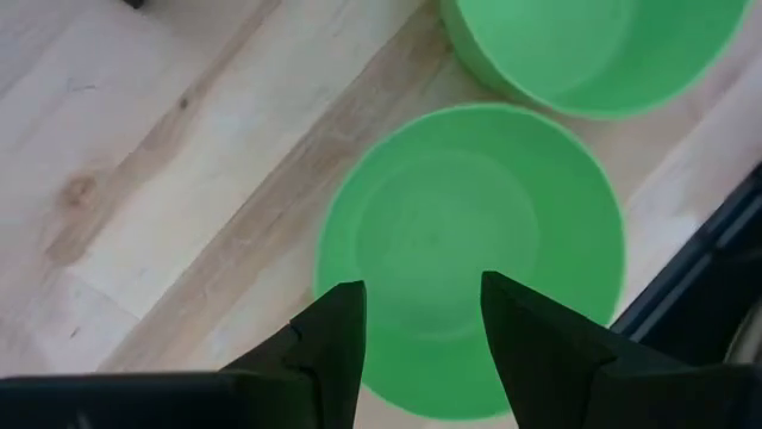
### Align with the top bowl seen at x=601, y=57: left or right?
right

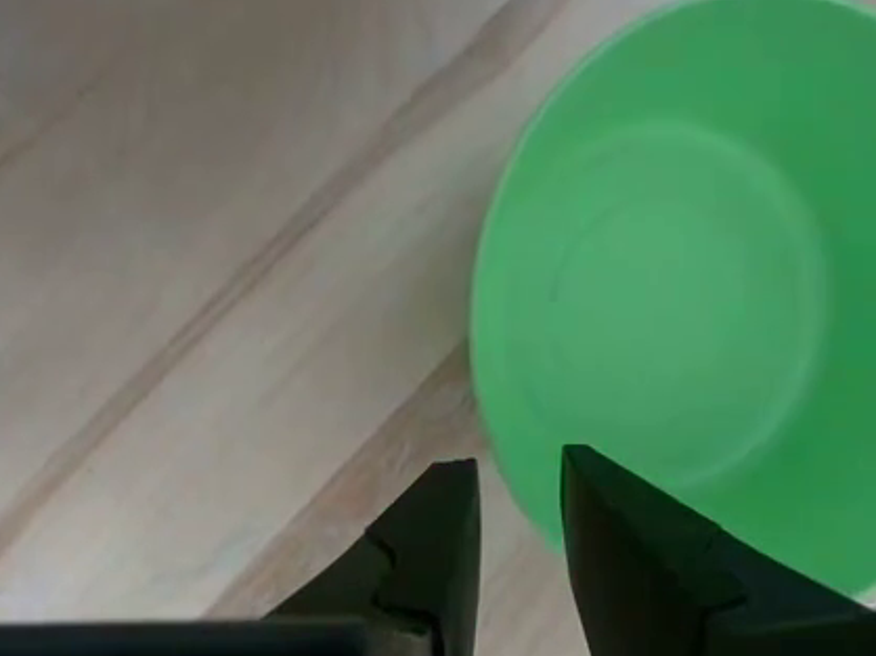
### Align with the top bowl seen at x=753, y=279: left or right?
right

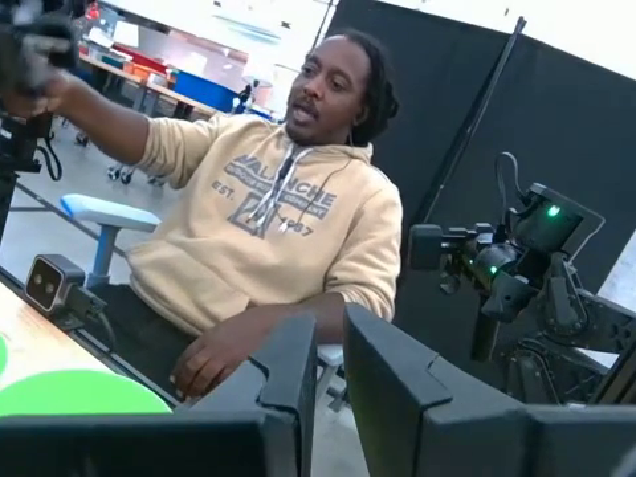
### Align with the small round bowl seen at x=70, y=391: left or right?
left

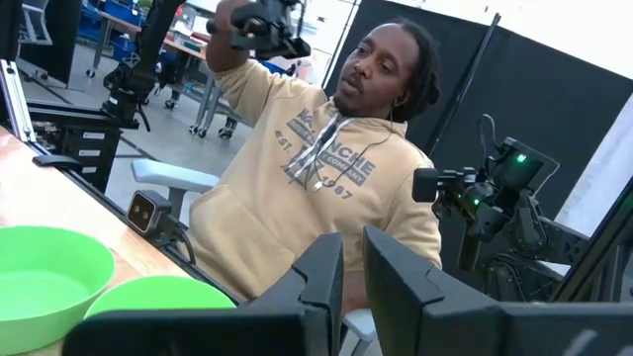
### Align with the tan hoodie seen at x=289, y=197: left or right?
left

